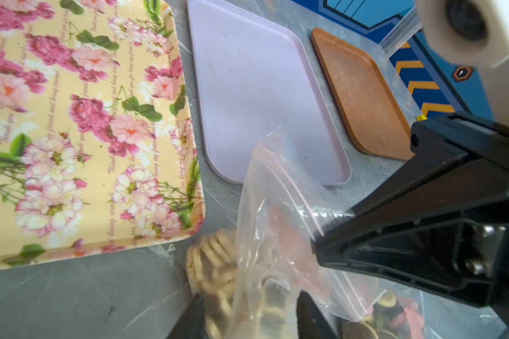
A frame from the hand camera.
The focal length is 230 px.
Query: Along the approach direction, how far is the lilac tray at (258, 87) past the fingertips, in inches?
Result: 11.4 in
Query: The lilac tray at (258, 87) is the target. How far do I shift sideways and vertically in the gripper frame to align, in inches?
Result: 0.3 in right and 1.7 in up
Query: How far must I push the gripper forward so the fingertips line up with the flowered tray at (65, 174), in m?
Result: 0.093 m
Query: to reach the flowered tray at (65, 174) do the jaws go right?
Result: no
